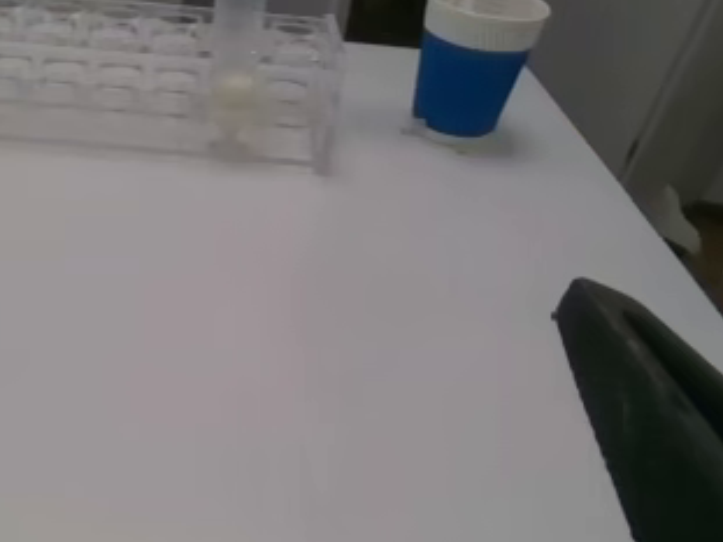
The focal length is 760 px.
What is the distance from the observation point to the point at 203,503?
26.5cm

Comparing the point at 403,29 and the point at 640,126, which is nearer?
the point at 640,126

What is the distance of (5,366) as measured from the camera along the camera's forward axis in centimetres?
29.6

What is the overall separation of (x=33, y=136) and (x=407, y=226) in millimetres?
238

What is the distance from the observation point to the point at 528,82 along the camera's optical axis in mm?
662

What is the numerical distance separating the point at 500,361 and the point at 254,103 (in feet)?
0.696

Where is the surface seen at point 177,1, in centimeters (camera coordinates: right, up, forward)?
(-26.9, 39.5, 110.4)

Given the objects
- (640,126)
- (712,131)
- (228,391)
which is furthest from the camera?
(712,131)

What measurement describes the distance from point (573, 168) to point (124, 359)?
353mm

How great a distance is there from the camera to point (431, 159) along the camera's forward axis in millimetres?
524

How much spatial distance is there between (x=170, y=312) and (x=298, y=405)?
3.15 inches

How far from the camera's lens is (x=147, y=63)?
0.450m

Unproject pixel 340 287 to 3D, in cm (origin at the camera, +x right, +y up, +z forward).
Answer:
(-1.2, -0.8, 39.0)

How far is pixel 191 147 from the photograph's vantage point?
0.476 metres

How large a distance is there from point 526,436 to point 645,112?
4.890 feet

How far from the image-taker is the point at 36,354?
30.6 centimetres

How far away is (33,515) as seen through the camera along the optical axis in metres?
0.244

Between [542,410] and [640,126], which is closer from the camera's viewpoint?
[542,410]

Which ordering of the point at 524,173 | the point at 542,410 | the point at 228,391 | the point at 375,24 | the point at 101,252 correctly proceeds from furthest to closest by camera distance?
the point at 375,24 → the point at 524,173 → the point at 101,252 → the point at 542,410 → the point at 228,391

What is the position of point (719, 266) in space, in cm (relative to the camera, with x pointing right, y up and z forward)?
(78.6, 0.4, 188.4)

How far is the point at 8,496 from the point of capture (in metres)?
0.246

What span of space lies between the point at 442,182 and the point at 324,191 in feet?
0.269

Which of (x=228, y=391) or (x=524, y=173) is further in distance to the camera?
(x=524, y=173)
